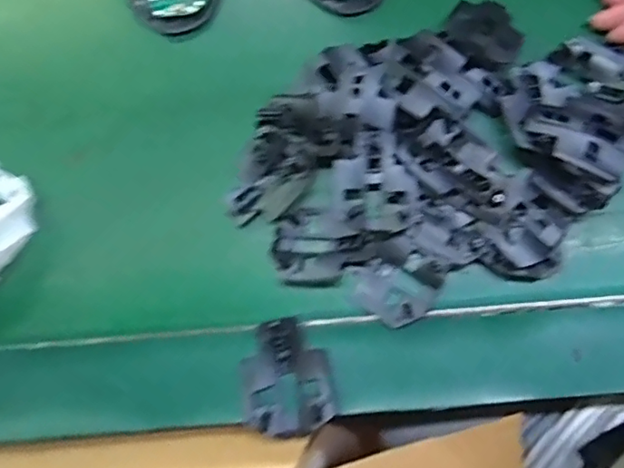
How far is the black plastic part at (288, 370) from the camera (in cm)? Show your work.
Edges: (288, 317), (288, 438)
Physical span ≈ 7.3 cm
Span in the image = 438 - 317 = 121 px
Focal length ≈ 530 px
Distance = focal length × physical span / span in the image = 530 × 7.3 / 121 = 32.0 cm
